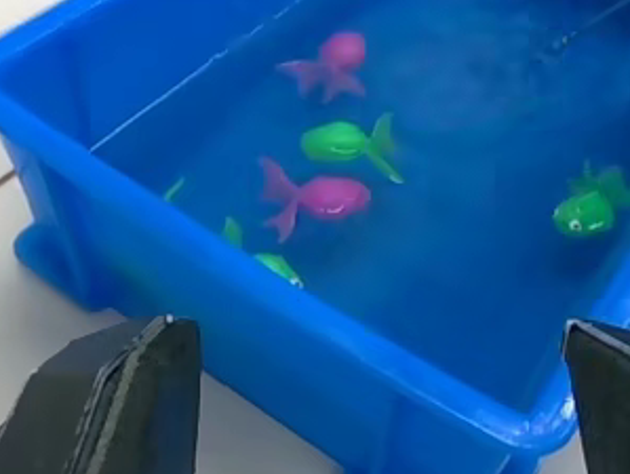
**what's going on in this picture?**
some pink and green toy fish are in a blue plastic bin that looks filled with water, with dark gripper fingers at the bottom corners of the view.

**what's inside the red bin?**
the bin is blue, and it has toy fish in it

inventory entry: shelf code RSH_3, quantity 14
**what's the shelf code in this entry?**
RSH_3

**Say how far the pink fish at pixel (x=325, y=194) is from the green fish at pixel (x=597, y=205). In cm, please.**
~9.8 cm

